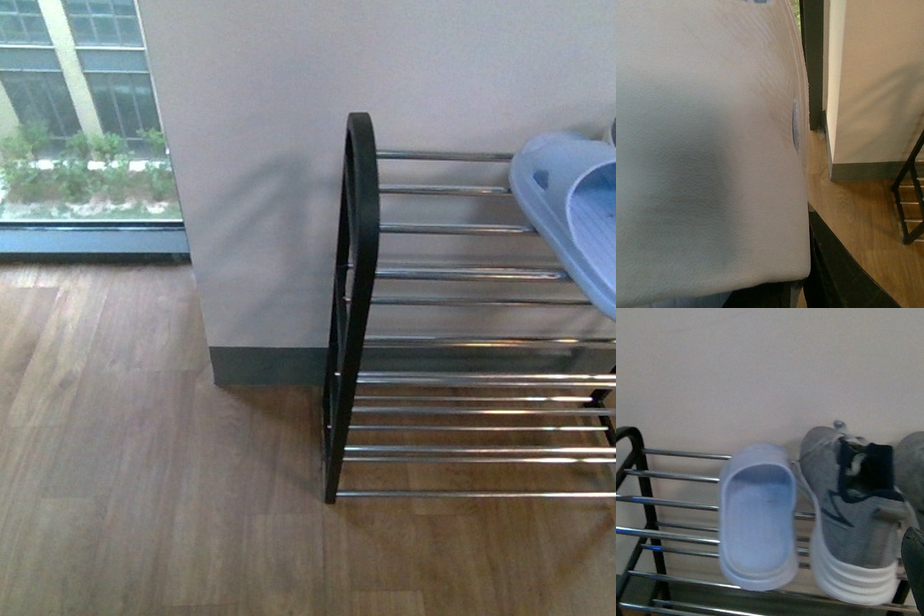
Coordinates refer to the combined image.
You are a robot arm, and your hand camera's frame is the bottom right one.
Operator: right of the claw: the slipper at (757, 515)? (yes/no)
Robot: yes
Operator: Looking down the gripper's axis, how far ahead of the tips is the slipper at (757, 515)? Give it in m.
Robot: 0.258 metres
